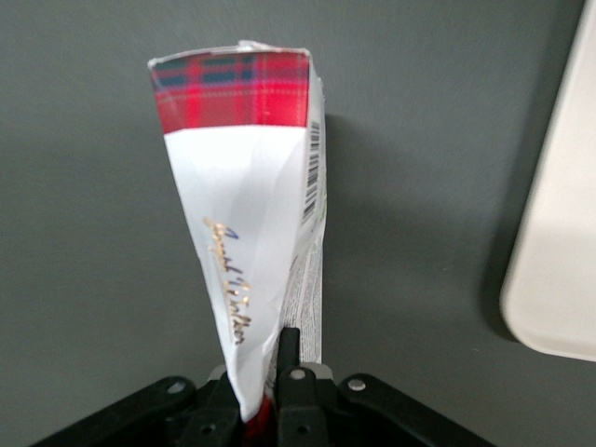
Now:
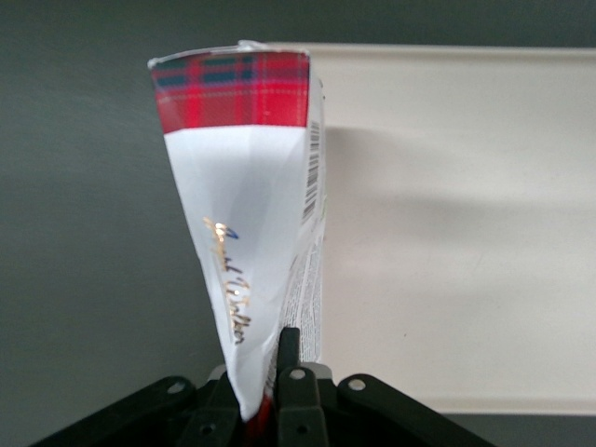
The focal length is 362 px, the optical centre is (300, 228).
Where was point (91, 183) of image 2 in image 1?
[367, 21]
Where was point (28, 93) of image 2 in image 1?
out of view
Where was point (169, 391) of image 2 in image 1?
on the gripper
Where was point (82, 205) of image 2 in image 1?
[347, 50]
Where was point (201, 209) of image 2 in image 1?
moved
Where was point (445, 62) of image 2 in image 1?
out of view
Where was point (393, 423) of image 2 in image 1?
on the gripper
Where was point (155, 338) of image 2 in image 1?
[395, 244]
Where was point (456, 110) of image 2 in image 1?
out of view
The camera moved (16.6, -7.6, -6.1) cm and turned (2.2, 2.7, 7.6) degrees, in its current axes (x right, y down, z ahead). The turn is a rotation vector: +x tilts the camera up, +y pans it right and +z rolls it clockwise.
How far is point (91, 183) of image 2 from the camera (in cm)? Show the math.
In image 1: (367, 21)
Lens distortion: small
With the camera's turn undone = (367, 21) rotated by (-2.2, -2.7, -7.6) degrees = (322, 34)
Shift in x = 322 - 91 = 231 px
Pixels from centre = 322 - 300 = 22 px
Depth = (focal length · move right - pixels from centre · move ahead) / shift = (362 · 16.6 - 22 · (-6.1)) / 231 = (6009.2 - (-134.2)) / 231 = 6143.4 / 231 = 26.6 cm
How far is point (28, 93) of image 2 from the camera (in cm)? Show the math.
In image 1: out of view, so can't triangulate
Estimated depth ≈ 25.2 cm
